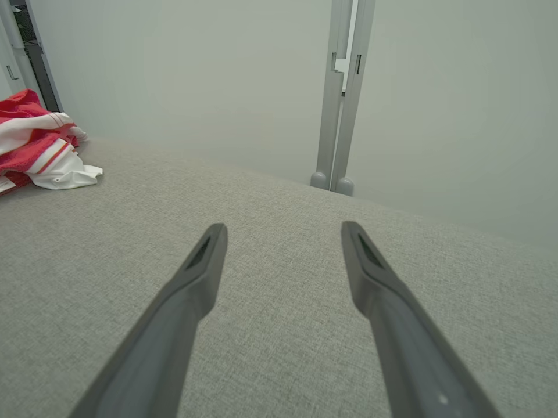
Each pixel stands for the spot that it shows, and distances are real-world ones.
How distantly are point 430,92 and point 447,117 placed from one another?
0.058 m

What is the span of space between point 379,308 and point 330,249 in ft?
0.602

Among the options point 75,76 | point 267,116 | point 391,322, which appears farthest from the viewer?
point 75,76

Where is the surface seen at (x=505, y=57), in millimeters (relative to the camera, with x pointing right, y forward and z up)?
(374, 464, 250)

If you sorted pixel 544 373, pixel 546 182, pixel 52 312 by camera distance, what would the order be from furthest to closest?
pixel 546 182 > pixel 52 312 > pixel 544 373

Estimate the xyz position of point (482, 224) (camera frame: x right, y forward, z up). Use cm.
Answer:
(42.7, 60.4, -3.4)

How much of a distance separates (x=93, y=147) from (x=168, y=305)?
0.512 meters

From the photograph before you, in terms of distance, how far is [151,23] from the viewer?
0.727 meters

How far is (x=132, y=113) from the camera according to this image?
91.3 centimetres

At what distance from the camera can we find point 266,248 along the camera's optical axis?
0.835ft

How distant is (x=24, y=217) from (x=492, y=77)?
700mm

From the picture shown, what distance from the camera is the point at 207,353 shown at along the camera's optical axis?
0.172 metres

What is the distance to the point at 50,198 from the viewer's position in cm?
32.1

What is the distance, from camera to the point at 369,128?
0.617m

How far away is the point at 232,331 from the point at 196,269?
0.117 m

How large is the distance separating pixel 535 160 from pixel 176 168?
616 mm

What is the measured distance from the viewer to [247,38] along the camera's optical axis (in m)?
0.640

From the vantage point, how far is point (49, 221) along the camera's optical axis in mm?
281

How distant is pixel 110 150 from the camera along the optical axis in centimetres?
46.5

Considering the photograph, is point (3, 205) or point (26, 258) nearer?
point (26, 258)

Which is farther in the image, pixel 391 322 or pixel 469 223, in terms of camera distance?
pixel 469 223

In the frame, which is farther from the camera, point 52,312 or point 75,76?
point 75,76

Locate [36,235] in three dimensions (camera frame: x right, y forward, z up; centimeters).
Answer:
(-22.9, 26.2, -2.6)
